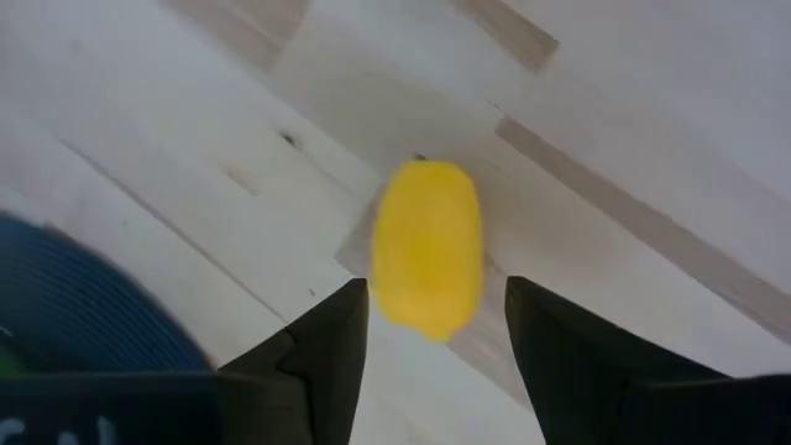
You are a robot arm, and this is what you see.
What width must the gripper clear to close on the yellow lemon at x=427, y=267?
1.7 inches

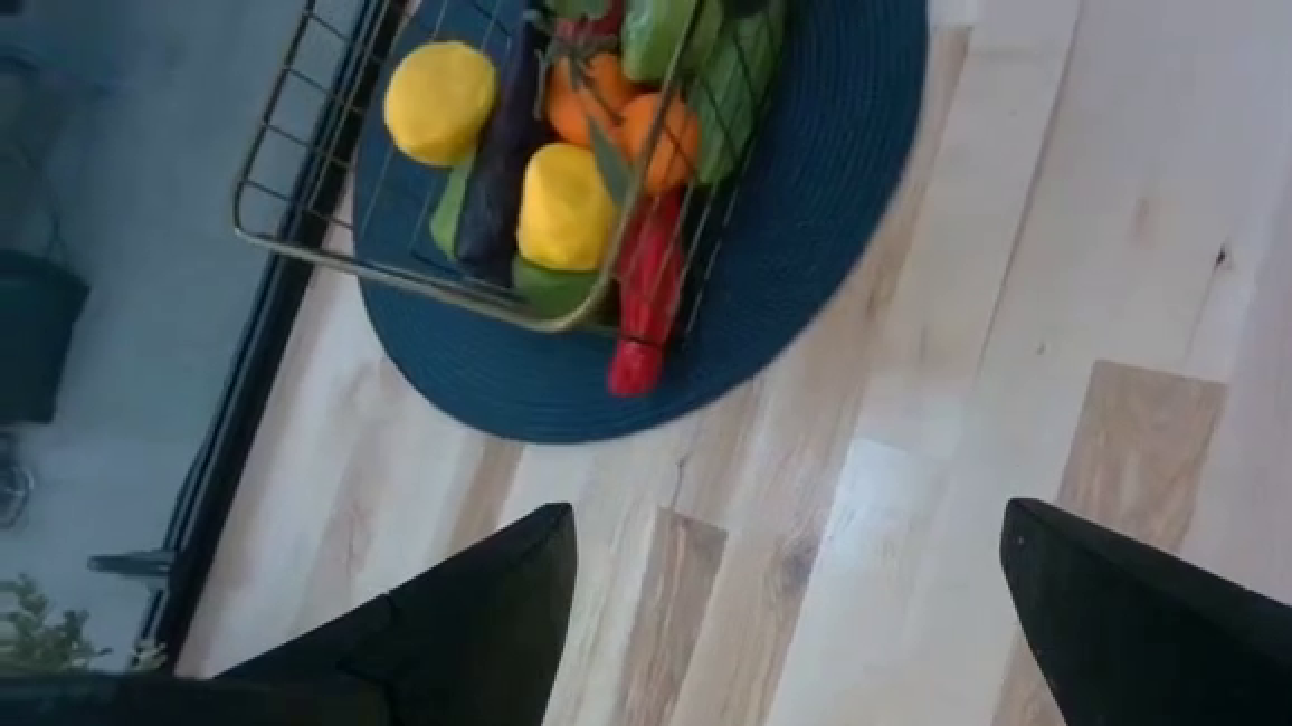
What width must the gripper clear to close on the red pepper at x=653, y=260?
1.1 inches

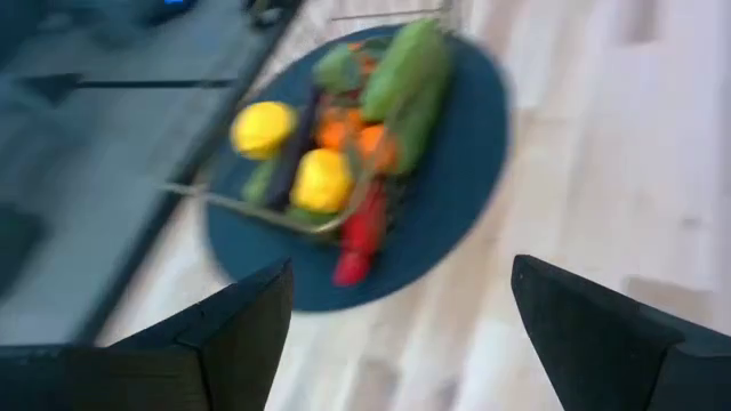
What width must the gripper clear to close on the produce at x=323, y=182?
2.0 inches

